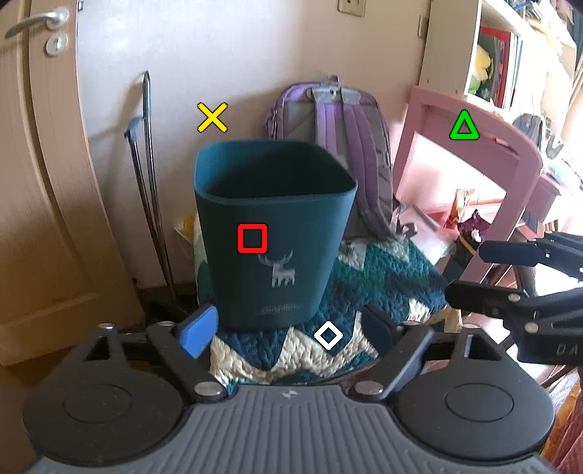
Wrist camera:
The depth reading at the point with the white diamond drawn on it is 502 mm.
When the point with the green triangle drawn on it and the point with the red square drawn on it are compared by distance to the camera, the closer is the point with the red square drawn on it.
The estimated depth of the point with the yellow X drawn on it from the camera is 638 mm.
